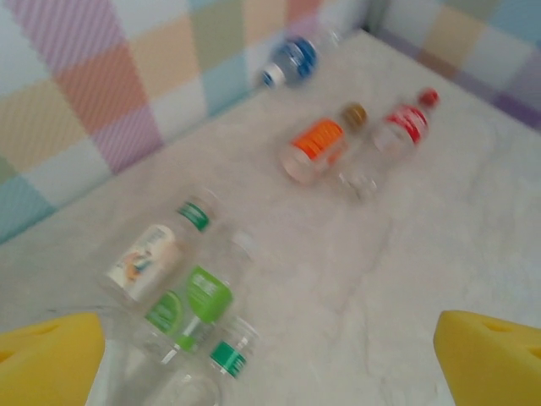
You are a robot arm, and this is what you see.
Input: Pulling a string tight with the red label @ 408,117 as the anchor and the green-and-white label @ 187,312 as the far end, which way does it stretch in the image, right or left?
Output: left
Input: Pulling the green-and-white label @ 187,312 toward the side edge of the photo it's closest to: left or right?
Output: left
Input: Using only one horizontal arrow key, which one, right or left, walks a crosshair from the bottle @ 318,147 onto the red label @ 408,117?
Output: right
